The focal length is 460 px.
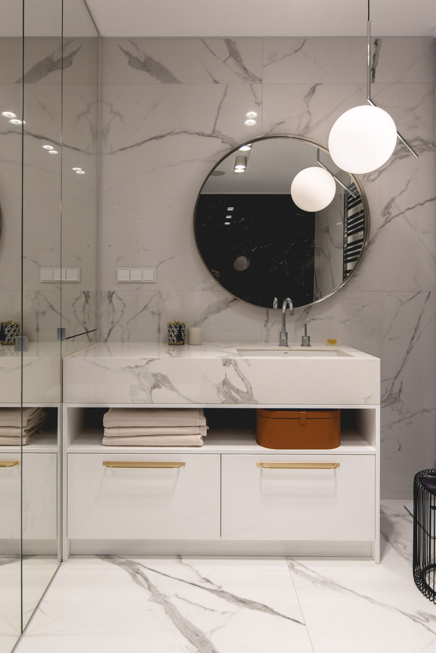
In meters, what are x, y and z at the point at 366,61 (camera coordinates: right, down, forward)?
(0.76, -1.36, 2.26)

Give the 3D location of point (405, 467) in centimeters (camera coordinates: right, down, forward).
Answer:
(97, 73, 239)

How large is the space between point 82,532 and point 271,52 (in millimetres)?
2391

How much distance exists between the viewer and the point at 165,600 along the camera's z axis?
1636mm

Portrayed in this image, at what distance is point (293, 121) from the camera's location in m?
2.29

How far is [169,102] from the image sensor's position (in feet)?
7.54

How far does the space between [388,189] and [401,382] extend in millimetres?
1003

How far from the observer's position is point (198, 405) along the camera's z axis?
1827 millimetres

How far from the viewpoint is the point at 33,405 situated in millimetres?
1513

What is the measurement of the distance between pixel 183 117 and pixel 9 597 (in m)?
2.11

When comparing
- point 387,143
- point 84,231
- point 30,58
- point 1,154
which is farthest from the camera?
point 84,231

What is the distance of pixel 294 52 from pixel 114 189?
116cm

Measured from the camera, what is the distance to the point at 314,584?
173 cm

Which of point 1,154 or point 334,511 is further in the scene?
point 334,511

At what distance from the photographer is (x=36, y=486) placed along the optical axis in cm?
156

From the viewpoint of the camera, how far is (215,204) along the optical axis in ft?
7.57

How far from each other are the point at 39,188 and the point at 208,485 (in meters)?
1.27

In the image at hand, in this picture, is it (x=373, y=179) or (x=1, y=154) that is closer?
(x=1, y=154)

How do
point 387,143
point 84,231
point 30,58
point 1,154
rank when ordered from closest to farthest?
point 1,154
point 30,58
point 387,143
point 84,231

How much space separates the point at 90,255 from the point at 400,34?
6.31 ft

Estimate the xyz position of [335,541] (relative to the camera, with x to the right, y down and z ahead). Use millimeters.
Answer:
(475, 867, 1888)

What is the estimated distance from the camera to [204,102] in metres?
2.29

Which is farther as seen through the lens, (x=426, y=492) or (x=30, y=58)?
(x=426, y=492)
